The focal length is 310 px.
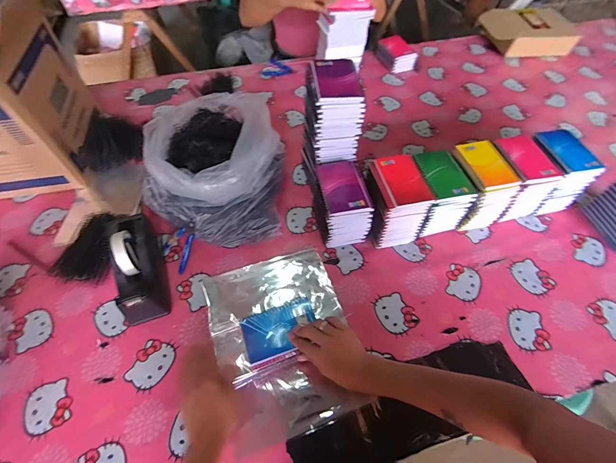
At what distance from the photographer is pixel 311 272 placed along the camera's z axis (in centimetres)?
67.3

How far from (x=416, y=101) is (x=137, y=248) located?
3.242 ft

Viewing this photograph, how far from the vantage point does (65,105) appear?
784mm

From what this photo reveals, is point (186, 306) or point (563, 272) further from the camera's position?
point (563, 272)

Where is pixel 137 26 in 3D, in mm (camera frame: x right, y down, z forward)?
(-1203, -1444, 2185)

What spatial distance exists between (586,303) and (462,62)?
38.50 inches

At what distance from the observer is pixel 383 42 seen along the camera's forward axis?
1.130m

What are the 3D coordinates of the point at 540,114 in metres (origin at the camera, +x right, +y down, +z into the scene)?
(0.796, -0.400, 1.060)

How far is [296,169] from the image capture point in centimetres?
86.2

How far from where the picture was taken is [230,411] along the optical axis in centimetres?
45.5

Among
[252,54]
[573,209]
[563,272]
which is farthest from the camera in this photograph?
[252,54]

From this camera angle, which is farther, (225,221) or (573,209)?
(573,209)

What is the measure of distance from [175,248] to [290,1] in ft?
2.417

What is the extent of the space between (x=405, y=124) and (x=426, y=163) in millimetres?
390

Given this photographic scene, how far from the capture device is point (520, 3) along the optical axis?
6.092 feet

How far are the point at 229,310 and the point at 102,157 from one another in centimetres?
56.6

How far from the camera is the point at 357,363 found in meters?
0.481

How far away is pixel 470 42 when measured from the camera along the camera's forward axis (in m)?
1.285

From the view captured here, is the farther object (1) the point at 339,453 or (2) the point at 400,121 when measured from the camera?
(2) the point at 400,121

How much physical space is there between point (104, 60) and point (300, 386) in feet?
7.644

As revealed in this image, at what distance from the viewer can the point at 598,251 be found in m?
0.747

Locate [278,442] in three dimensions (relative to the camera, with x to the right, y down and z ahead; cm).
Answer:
(-4.9, 35.4, 52.0)

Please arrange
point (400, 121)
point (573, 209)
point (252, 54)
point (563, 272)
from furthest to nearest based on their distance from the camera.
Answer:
point (252, 54) → point (400, 121) → point (573, 209) → point (563, 272)
